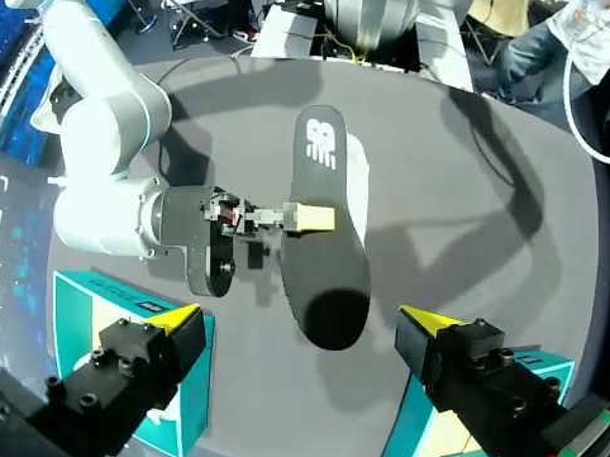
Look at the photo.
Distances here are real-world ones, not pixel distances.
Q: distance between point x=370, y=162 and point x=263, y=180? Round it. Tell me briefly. Approximately 21 cm.
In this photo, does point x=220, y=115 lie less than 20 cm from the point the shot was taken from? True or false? False
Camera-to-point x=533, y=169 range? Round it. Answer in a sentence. It's about 48 cm away.
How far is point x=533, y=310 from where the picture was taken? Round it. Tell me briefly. About 44 cm.
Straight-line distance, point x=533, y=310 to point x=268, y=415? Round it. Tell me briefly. Around 64 cm, point to point.
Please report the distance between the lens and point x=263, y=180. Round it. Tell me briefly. Roughly 52 cm.
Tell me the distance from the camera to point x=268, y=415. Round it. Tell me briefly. Somewhere near 46 cm.
